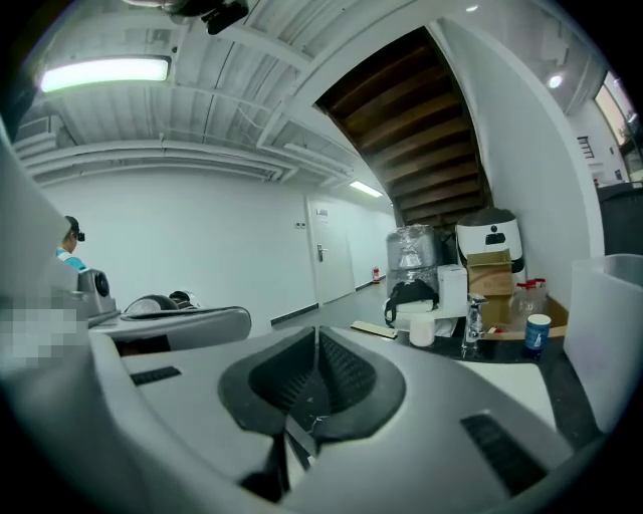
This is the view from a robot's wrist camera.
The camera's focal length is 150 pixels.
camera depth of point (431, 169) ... 1.47 m
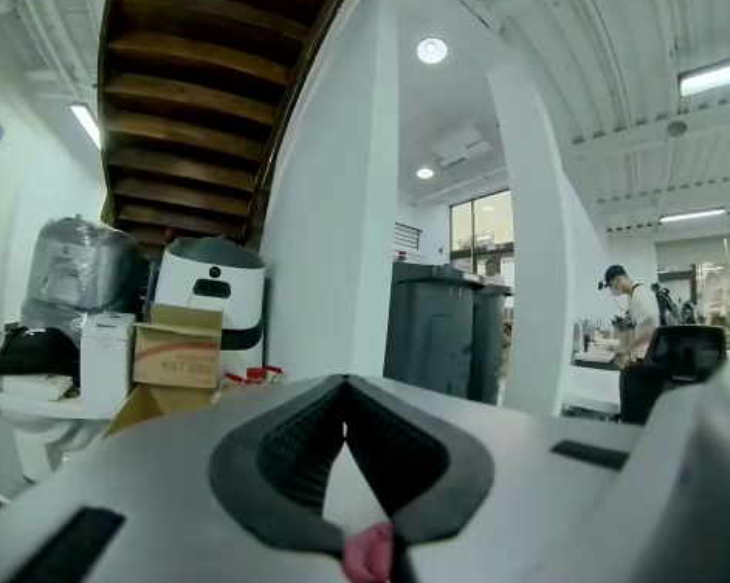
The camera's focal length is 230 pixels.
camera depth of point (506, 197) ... 5.90 m
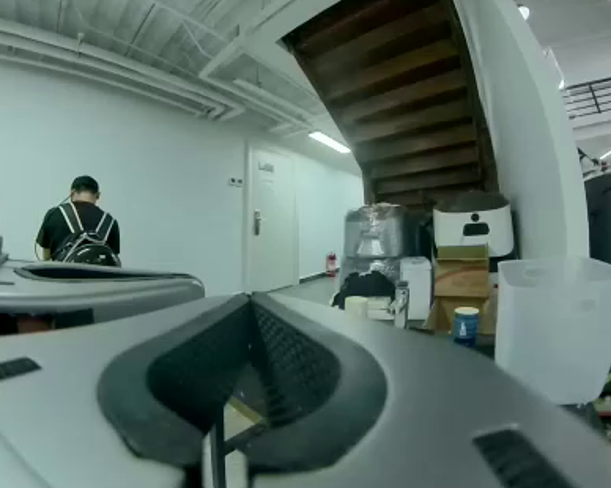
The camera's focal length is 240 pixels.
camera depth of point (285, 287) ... 3.68 m
